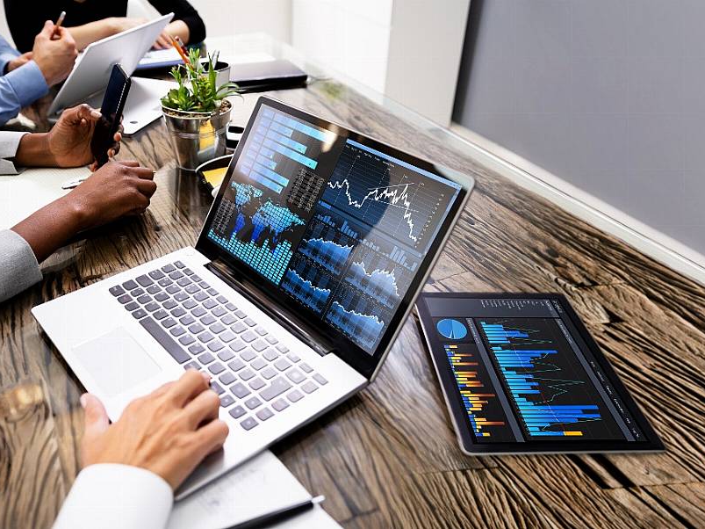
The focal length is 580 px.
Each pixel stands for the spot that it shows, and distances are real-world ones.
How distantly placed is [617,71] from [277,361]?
2.35 m

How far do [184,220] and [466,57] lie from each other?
2.62m

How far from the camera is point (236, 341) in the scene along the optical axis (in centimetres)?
70

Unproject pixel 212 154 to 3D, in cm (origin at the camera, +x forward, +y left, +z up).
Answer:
(114, 28, 22)

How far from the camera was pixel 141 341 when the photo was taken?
2.30 feet

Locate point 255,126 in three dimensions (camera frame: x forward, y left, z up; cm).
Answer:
(83, 14, 20)

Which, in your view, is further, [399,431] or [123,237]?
[123,237]

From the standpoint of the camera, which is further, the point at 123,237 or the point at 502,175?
the point at 502,175

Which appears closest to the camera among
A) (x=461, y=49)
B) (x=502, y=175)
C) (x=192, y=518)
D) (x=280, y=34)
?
(x=192, y=518)

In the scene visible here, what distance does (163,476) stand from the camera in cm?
52

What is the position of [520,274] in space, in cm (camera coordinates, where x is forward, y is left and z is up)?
(90, -26, -2)

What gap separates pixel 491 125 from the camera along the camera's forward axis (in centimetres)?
320

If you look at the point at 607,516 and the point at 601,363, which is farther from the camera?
the point at 601,363

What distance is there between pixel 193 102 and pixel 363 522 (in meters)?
0.83

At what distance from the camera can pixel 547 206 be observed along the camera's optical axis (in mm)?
1108

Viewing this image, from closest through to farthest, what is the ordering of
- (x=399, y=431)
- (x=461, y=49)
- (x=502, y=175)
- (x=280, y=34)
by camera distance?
(x=399, y=431)
(x=502, y=175)
(x=461, y=49)
(x=280, y=34)

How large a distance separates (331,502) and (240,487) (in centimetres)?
9

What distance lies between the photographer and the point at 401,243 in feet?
2.16

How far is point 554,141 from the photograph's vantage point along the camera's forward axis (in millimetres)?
2861

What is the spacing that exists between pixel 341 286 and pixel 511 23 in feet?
8.64

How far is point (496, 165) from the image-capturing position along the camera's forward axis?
1233 mm

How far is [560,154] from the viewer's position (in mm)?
2849

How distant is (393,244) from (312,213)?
13 centimetres
